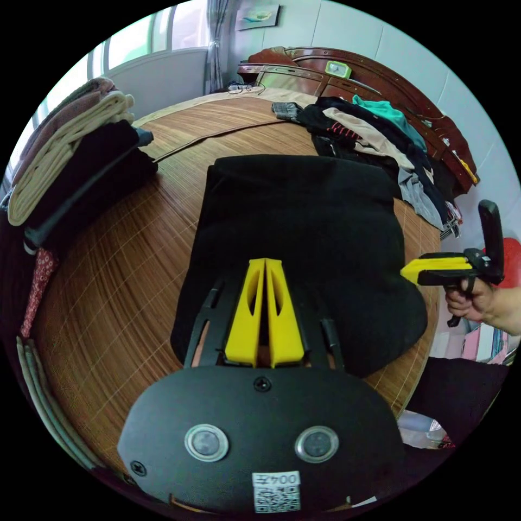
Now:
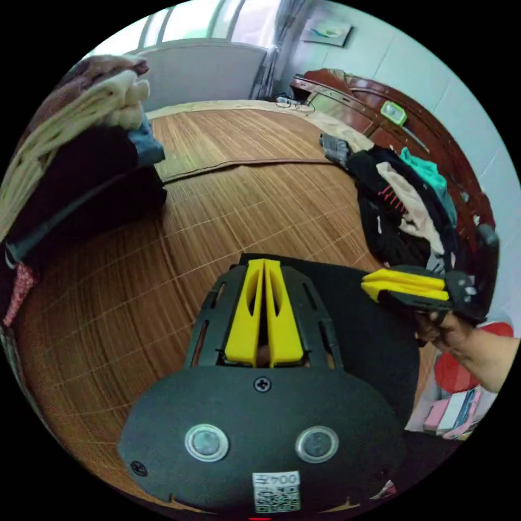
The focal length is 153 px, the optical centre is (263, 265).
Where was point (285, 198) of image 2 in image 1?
[246, 148]
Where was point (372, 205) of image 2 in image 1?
[324, 138]
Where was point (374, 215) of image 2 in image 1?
[327, 144]
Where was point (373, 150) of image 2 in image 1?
[319, 101]
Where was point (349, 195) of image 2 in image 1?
[302, 137]
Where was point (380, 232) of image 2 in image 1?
[335, 155]
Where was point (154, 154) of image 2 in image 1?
[146, 136]
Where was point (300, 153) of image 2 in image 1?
[255, 120]
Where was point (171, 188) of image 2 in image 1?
[159, 163]
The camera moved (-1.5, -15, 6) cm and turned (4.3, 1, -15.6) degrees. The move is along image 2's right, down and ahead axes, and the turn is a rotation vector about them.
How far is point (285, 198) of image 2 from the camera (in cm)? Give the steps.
In image 1: (246, 148)
Lens distortion: too large to triangulate
Depth by eye ~ 30.1 cm
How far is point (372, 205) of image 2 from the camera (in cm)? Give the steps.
In image 1: (324, 138)
Lens distortion: too large to triangulate
Depth by eye ~ 35.1 cm
